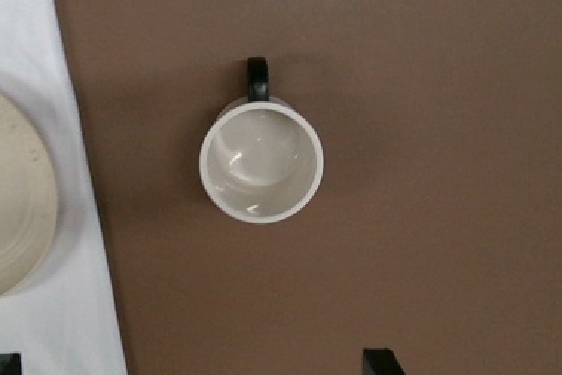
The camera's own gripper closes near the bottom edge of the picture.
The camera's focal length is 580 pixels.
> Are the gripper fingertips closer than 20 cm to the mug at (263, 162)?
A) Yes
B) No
B) No
